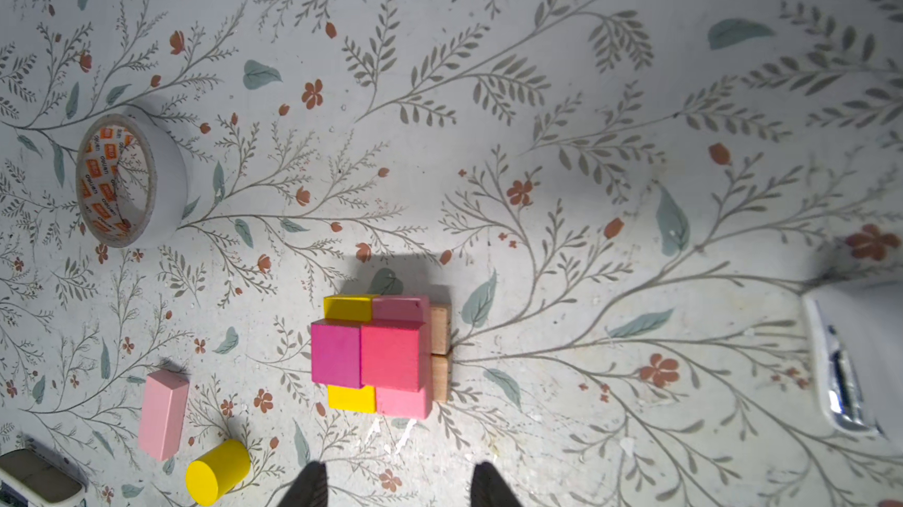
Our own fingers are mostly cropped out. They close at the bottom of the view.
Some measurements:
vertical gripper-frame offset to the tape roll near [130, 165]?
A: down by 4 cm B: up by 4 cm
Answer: B
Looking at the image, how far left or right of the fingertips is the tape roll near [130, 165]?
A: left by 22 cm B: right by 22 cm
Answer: A
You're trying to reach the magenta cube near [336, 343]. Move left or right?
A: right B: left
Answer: B
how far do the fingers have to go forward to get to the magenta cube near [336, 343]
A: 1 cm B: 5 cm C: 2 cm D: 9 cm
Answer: D
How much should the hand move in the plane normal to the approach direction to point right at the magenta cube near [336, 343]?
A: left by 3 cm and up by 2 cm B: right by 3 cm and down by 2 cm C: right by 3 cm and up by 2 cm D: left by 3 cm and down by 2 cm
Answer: D
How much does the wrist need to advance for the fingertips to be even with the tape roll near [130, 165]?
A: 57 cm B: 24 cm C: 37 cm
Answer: B
